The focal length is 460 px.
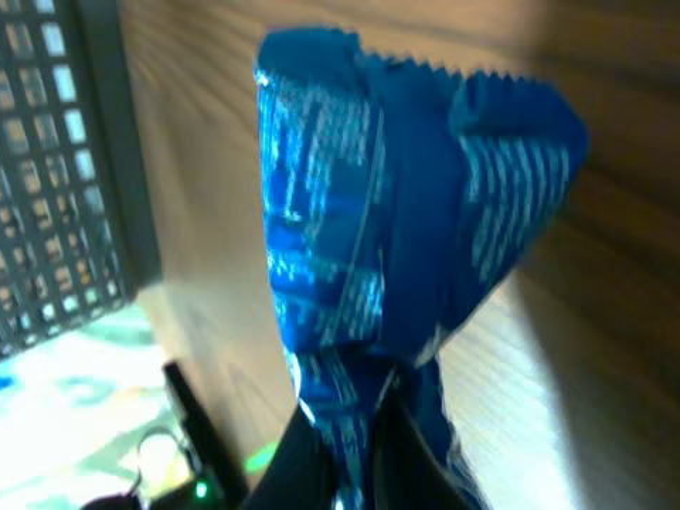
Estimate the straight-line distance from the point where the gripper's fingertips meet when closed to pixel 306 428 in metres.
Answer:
0.024

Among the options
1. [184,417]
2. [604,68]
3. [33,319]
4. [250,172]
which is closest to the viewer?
[604,68]

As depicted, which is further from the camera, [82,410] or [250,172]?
[82,410]

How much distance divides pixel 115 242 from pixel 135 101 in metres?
0.151

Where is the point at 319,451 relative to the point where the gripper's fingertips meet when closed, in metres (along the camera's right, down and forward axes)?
(-0.003, -0.005, -0.026)

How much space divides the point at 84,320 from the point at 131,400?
66.4 cm

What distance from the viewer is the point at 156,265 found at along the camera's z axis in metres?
0.518

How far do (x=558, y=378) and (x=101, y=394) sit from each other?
1.119m

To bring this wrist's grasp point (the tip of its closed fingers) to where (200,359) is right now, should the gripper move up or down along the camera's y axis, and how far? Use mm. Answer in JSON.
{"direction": "down", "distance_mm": 75}

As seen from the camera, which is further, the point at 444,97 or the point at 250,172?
the point at 250,172

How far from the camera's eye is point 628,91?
0.269 feet

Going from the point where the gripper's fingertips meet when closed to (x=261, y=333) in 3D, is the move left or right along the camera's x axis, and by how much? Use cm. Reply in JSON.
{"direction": "left", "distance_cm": 5.0}

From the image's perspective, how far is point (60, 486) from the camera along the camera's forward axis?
103.8 centimetres

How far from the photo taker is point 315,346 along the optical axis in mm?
74

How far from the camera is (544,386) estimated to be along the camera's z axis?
4.60 inches

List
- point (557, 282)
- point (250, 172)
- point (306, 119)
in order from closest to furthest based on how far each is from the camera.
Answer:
point (306, 119) → point (557, 282) → point (250, 172)

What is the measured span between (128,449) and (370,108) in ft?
4.123

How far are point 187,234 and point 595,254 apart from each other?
1.086ft

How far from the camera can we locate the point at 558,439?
0.386ft

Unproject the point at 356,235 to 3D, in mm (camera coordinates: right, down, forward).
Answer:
(2, -3, 66)

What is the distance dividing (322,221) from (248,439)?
38.5 centimetres

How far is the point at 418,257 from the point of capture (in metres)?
0.067

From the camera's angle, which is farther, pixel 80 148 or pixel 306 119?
pixel 80 148

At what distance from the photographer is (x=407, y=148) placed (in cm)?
6.3

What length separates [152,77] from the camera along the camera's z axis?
0.334 m

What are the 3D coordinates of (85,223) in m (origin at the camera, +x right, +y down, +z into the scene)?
(-0.245, -0.031, 0.440)

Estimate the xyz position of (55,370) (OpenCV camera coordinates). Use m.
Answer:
(-0.592, 0.240, 0.949)
